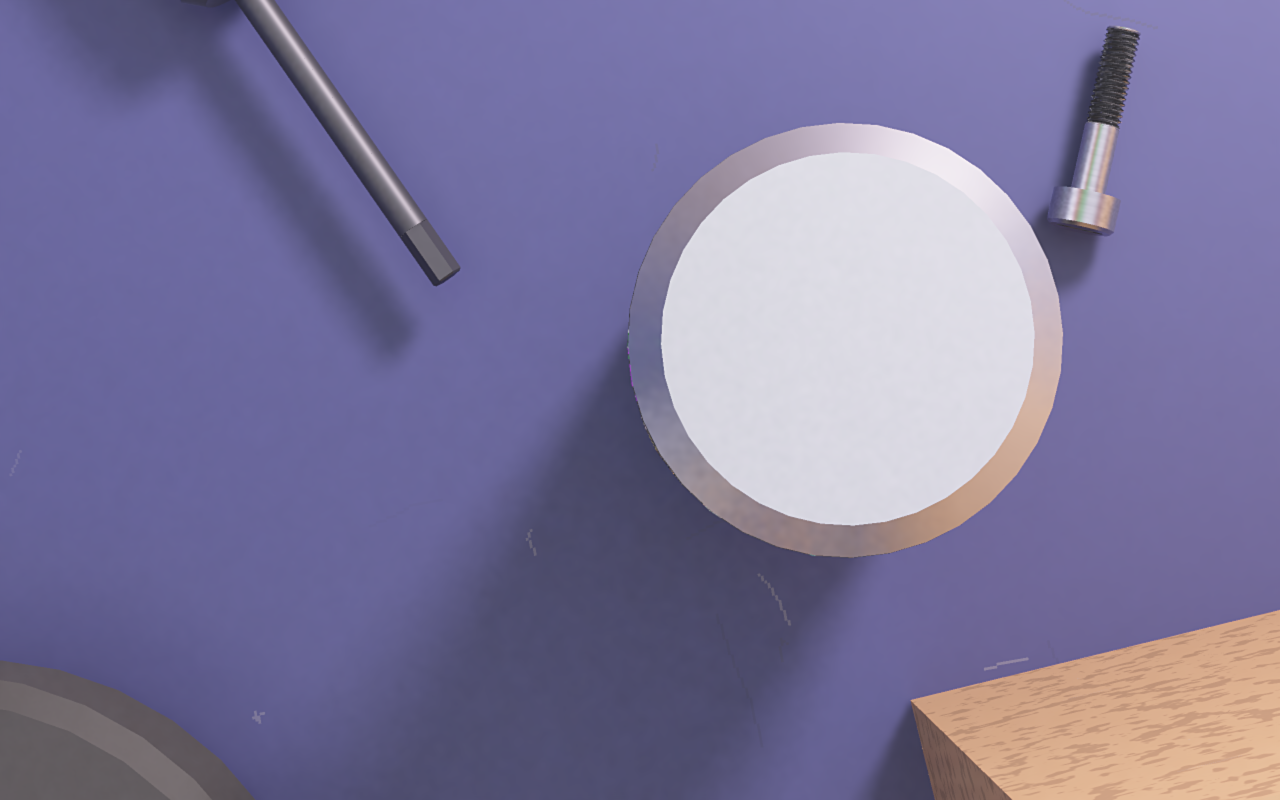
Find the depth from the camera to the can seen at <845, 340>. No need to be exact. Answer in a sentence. I'd estimate 13 inches.
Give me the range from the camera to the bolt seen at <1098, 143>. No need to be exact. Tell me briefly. Approximately 18 inches.
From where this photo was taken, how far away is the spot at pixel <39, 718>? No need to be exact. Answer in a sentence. It's about 17 inches away.
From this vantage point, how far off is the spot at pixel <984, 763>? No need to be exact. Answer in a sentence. The depth is 15 inches.
